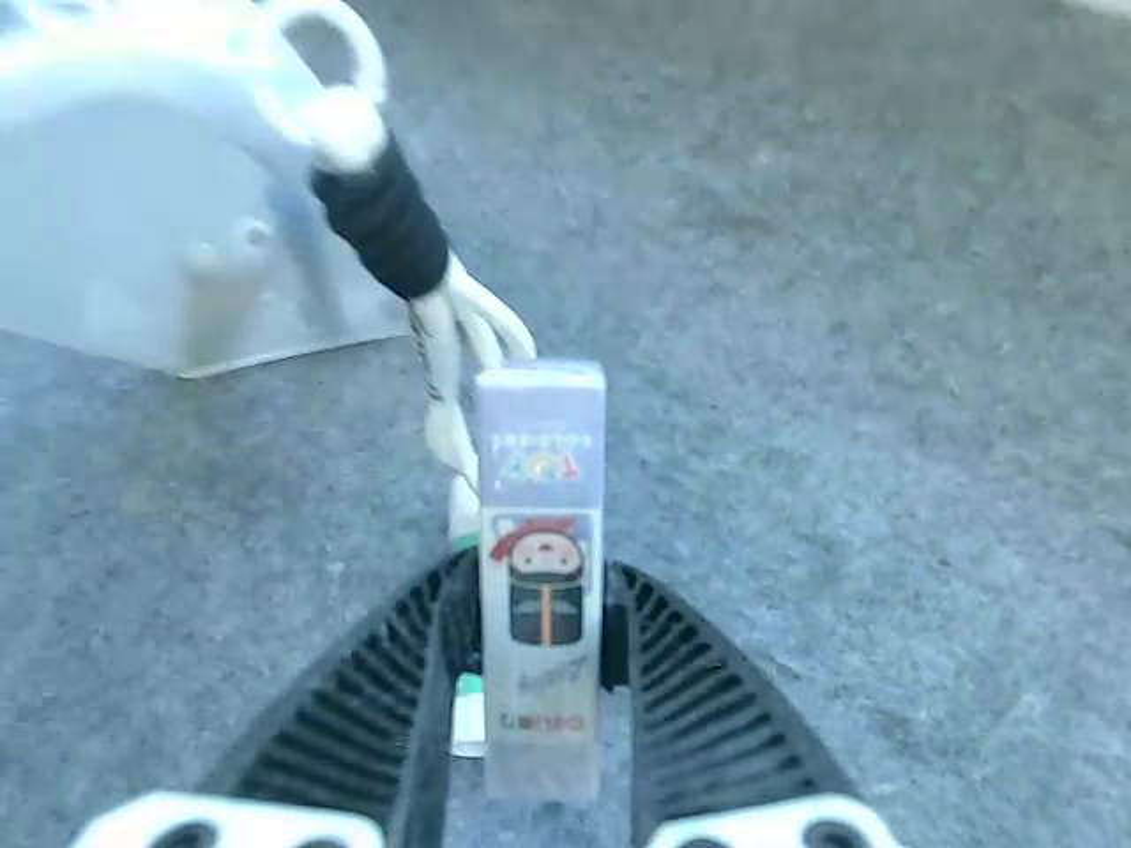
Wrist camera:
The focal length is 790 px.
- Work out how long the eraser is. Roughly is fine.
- 0.06 meters
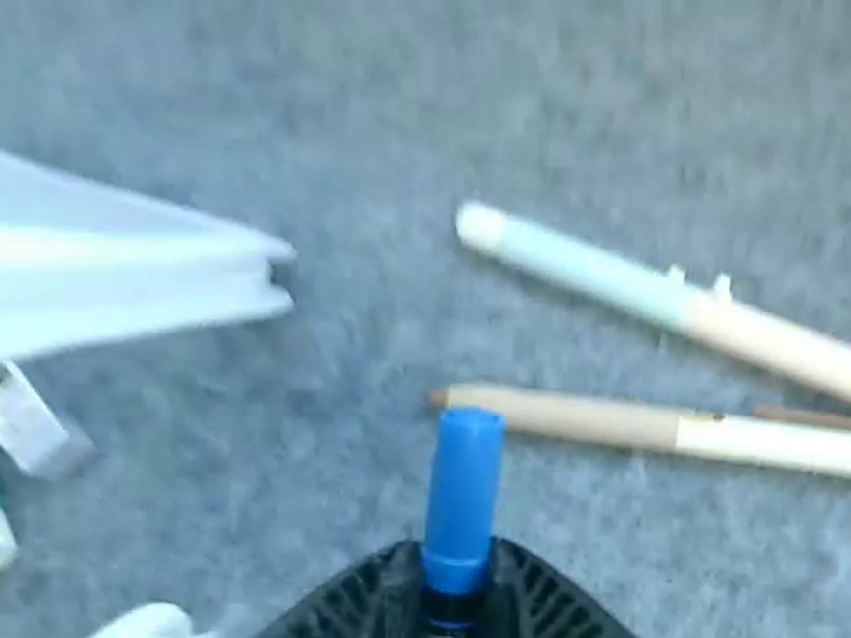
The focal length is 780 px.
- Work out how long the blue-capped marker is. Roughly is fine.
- 0.03 meters
